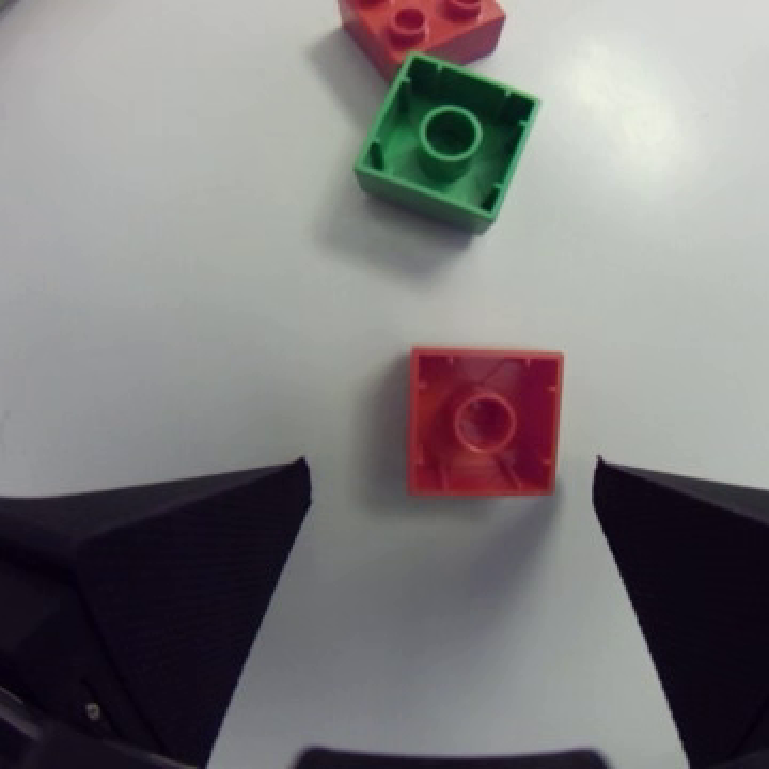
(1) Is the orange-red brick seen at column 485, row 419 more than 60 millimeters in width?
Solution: No
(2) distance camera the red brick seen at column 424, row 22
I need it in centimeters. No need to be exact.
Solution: Approx. 9 centimeters
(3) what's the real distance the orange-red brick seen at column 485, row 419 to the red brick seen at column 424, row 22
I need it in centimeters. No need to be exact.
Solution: Approx. 9 centimeters
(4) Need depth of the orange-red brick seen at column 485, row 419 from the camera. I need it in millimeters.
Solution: Approx. 105 millimeters
